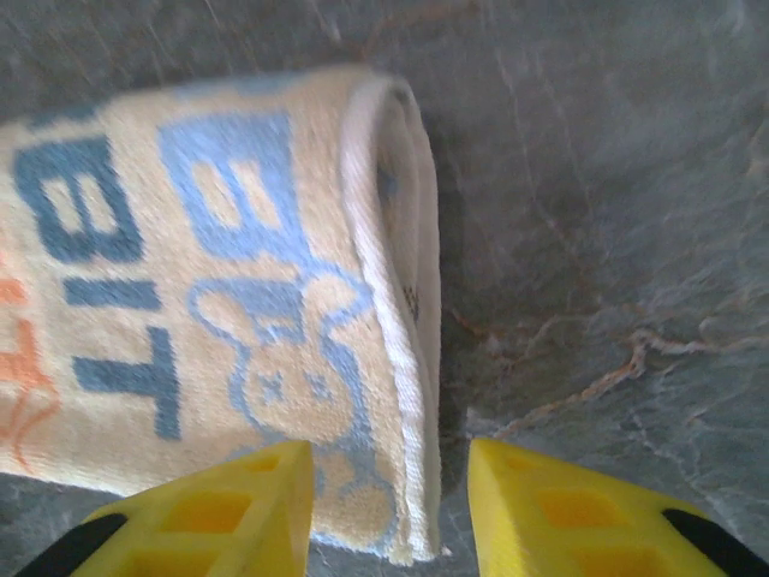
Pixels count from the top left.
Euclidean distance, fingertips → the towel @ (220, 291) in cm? About 6.3 cm
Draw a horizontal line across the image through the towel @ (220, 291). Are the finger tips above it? No
